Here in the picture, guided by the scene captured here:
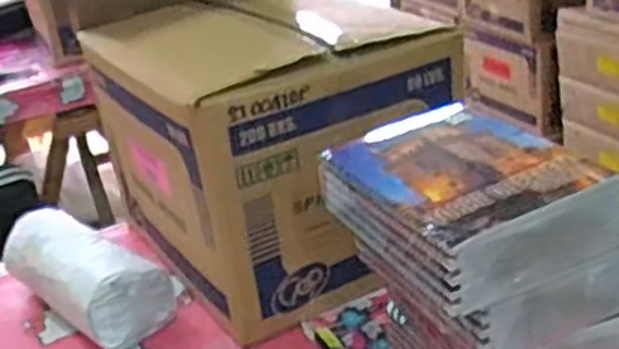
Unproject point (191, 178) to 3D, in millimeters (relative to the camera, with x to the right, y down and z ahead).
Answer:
(-128, 5, 904)

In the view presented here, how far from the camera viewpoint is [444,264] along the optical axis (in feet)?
1.85

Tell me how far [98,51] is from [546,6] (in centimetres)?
144.6

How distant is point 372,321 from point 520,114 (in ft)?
5.19

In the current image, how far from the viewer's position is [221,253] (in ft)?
2.97

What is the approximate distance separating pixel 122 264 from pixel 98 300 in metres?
0.05

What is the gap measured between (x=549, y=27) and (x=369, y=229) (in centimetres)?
169.3

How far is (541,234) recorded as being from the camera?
0.59m

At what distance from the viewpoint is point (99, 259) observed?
98.3cm

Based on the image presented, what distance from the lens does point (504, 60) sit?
2.39 m

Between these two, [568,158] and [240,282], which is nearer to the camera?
[568,158]

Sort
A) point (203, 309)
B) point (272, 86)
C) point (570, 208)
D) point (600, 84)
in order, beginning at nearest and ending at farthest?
1. point (570, 208)
2. point (272, 86)
3. point (203, 309)
4. point (600, 84)

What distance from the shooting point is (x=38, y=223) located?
1.11 metres

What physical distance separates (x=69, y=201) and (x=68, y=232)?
1.40m

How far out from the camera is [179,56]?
94.1 centimetres

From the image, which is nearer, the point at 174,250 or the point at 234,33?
the point at 234,33

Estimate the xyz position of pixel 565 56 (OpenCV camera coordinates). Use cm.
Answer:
(66.6, -30.8, 216.8)

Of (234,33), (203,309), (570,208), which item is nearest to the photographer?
(570,208)

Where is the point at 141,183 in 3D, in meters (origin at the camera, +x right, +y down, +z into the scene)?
(-0.220, 0.012, 1.096)

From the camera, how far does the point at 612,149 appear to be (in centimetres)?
212.0

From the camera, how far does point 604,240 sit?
2.012ft

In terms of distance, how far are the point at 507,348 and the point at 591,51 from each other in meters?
1.62

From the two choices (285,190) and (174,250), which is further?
(174,250)
